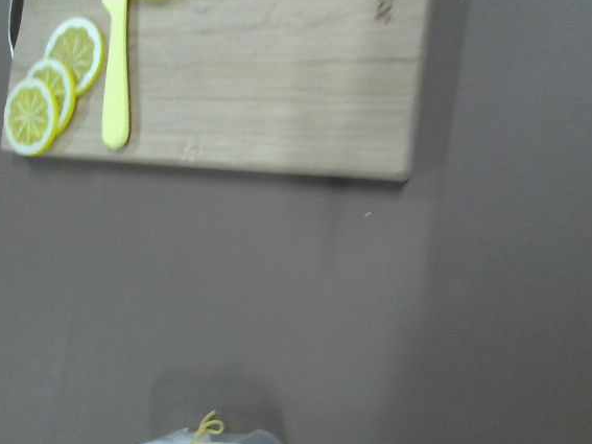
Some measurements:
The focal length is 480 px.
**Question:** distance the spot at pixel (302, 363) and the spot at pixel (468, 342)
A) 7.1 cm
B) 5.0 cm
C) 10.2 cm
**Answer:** C

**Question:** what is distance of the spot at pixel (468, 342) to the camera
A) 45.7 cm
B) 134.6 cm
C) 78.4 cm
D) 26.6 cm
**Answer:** D

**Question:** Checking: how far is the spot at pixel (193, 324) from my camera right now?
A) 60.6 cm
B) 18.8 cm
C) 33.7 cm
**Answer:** C

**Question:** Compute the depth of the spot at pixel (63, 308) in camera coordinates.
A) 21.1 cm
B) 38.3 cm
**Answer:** B

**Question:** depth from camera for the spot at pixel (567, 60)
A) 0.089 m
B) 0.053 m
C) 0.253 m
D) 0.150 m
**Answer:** C

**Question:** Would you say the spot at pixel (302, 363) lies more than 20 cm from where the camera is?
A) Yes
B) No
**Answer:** A

